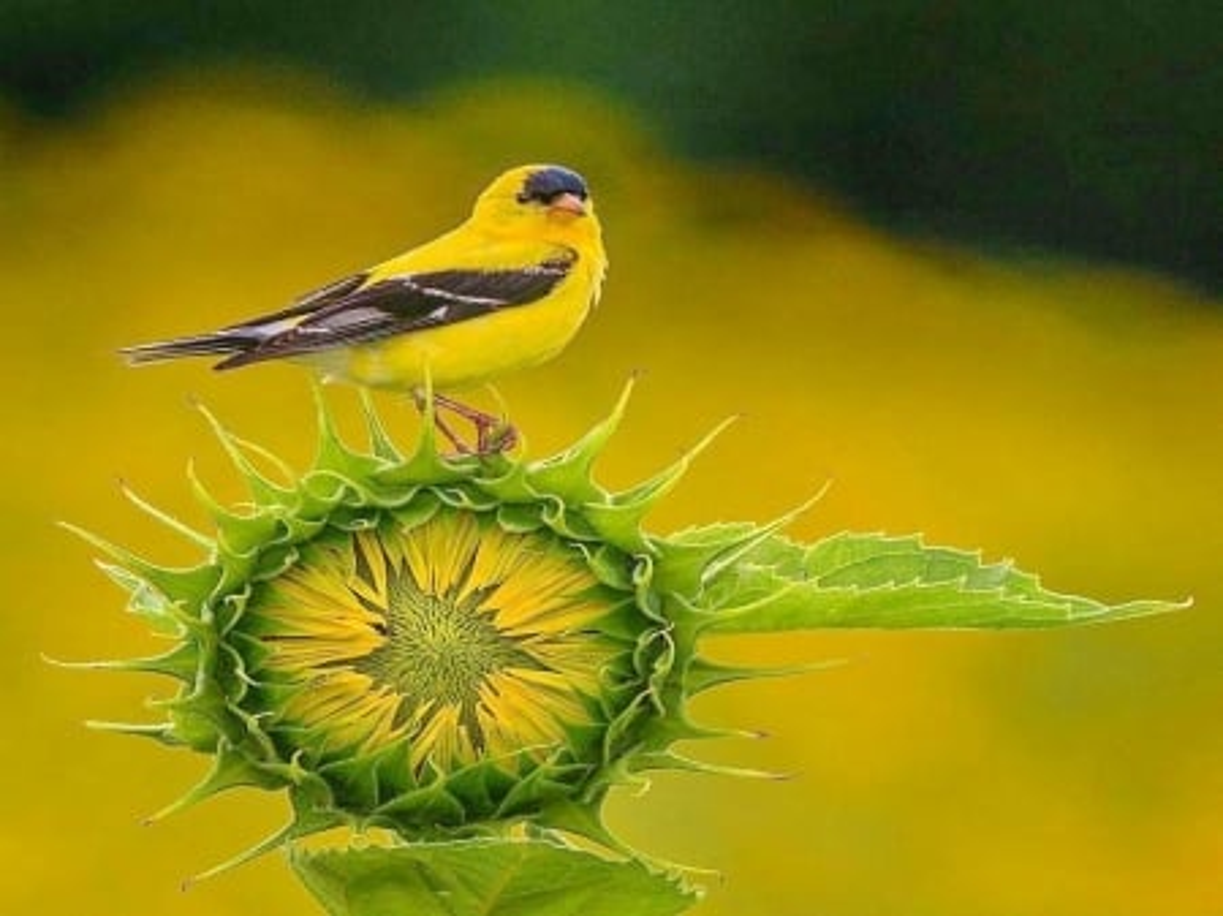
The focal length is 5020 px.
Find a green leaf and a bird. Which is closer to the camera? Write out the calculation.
Green leaf: pixel (892, 588), depth ≈ 104.1 cm
Bird: pixel (441, 303), depth ≈ 122.5 cm
Depths: 104.1 < 122.5
Answer: green leaf
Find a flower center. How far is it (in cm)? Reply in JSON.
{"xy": [436, 642], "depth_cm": 100.4}
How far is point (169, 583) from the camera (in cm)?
101.3
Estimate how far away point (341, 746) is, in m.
1.017
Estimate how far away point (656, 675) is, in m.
1.019
